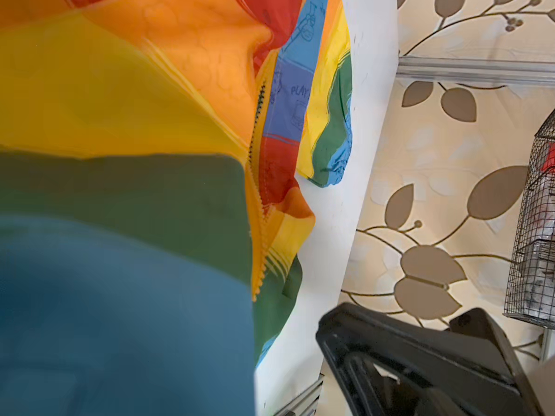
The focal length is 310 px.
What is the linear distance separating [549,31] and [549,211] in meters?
0.352

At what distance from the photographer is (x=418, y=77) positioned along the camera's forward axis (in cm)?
78.2

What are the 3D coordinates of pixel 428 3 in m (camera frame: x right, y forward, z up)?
(0.303, 0.630, 0.378)

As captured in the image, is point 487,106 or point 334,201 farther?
point 487,106

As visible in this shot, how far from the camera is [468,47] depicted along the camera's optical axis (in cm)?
69.0

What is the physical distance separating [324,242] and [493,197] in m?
0.440

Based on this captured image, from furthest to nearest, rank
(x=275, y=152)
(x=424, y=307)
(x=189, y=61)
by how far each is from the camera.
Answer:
(x=424, y=307)
(x=275, y=152)
(x=189, y=61)

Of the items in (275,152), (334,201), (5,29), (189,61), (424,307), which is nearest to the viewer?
(5,29)

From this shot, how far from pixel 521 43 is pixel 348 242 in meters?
0.528

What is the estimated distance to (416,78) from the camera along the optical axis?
2.577 ft

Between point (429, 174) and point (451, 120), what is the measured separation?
13.6 cm

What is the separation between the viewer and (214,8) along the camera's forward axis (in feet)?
0.455

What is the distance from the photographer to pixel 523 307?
466 mm

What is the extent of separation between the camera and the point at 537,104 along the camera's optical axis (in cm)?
66.8

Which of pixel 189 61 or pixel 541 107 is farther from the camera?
pixel 541 107

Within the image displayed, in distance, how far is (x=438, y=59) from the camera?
29.28 inches

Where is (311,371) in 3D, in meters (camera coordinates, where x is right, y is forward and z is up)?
(0.064, 0.550, -0.281)

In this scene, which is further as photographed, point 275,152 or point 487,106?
point 487,106

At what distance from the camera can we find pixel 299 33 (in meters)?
0.239

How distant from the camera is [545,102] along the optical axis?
0.664m

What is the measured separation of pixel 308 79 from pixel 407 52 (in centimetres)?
62.7

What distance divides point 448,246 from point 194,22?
68.8 cm

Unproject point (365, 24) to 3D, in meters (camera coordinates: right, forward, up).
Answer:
(0.129, 0.458, 0.244)
